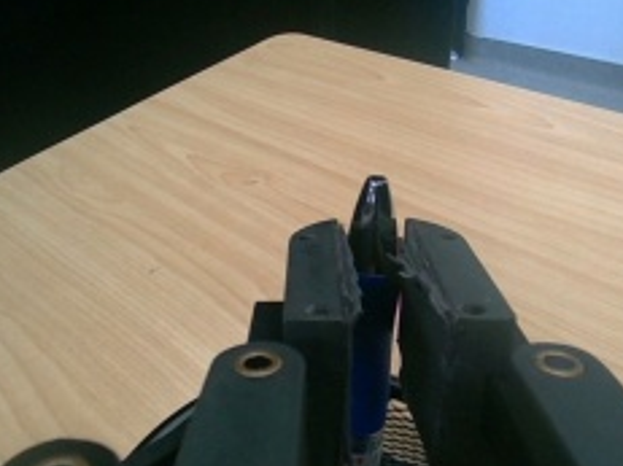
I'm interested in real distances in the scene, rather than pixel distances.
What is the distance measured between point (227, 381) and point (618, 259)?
27.9 centimetres

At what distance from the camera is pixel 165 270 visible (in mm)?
324

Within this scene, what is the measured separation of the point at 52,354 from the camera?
0.938 ft

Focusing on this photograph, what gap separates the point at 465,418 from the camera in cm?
7.7

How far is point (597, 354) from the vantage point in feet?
0.819

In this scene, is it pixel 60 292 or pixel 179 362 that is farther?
pixel 60 292

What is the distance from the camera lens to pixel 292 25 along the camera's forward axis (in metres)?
1.518

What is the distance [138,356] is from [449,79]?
32.3 cm

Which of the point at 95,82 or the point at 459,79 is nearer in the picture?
the point at 459,79

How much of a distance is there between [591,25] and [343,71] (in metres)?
1.416

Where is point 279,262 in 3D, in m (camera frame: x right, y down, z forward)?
(-0.017, 0.016, 0.319)

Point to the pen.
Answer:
[370, 319]

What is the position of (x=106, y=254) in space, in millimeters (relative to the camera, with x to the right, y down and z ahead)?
(-118, 12, 341)

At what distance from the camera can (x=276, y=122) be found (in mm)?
441

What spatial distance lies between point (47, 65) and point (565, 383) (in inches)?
48.43

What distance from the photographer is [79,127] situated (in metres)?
1.212

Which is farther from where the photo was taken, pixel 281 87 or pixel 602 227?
pixel 281 87

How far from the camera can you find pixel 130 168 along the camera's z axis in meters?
0.414
